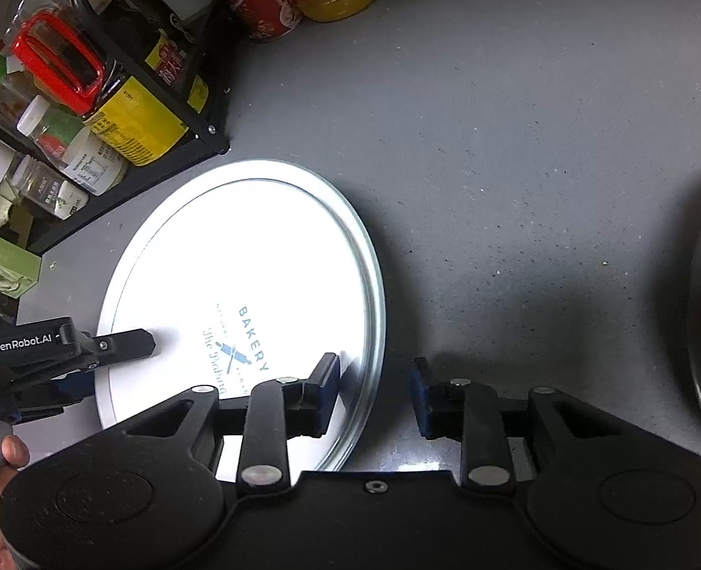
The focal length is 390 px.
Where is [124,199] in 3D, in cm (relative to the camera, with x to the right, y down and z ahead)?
(-22.8, -8.2, 33.3)

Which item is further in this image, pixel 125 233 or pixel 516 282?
pixel 125 233

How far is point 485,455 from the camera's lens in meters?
0.063

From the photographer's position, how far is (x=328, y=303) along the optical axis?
168mm

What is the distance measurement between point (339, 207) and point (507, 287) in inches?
3.63

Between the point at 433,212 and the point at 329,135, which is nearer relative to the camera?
the point at 433,212

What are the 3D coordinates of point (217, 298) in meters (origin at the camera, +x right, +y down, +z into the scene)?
(-0.072, 0.007, 0.200)

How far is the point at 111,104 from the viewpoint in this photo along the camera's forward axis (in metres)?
0.225

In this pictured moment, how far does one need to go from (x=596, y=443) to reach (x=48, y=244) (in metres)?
0.550

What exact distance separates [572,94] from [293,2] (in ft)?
0.910

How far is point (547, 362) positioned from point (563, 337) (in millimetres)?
14

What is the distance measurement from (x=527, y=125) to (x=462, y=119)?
0.042 meters

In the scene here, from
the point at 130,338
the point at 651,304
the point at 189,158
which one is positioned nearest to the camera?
the point at 651,304

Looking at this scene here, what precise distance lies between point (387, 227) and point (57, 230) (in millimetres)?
404

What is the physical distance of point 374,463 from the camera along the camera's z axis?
0.182 m

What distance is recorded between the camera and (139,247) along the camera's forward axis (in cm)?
21.1

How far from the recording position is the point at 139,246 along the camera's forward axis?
0.692 ft

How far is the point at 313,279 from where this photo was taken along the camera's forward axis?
0.174 m

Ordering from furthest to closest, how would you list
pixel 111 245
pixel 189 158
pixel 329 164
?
pixel 111 245
pixel 189 158
pixel 329 164

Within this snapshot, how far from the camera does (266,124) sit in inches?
11.29

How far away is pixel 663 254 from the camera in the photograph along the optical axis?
153mm

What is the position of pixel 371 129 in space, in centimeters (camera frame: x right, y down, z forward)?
(1.3, -10.4, 24.4)

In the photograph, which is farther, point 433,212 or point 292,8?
point 292,8
